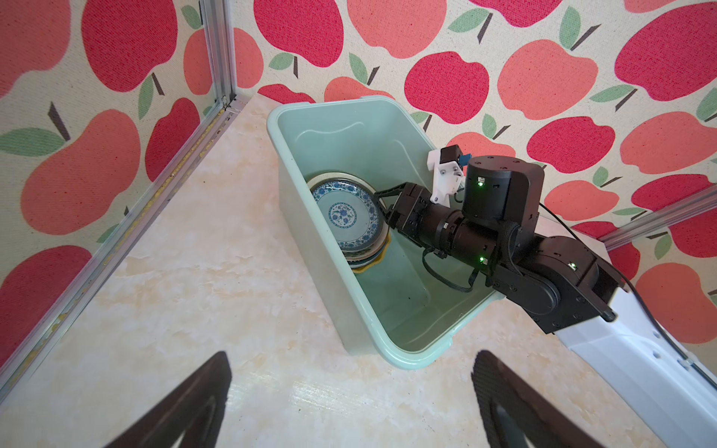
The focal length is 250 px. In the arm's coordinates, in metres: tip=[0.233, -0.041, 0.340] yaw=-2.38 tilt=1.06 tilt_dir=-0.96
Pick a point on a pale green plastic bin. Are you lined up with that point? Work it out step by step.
Pale green plastic bin: at (337, 143)
Going straight down, the gripper lands at: (286, 386)
Error right in the image ≈ 0.035 m
Error up in the image ≈ 0.357 m
Image right, in the arm's axes = (cos(yaw), sin(yaw)) = (cos(-2.38), sin(-2.38)) = (-0.724, -0.690)
Image up, in the arm's axes = (-sin(yaw), cos(yaw)) = (0.690, -0.724)
Move = error right · image right + error up · image up = 0.035 · (-0.724, -0.690) + 0.357 · (0.690, -0.724) = (0.221, -0.283) m
Goal = tip + move = (0.233, -0.041) + (0.221, -0.283) = (0.454, -0.324) m
Length of the move = √(0.221² + (-0.283)²) = 0.359 m
Lined up (within 0.02 m)? 0.359 ≥ 0.02, so no
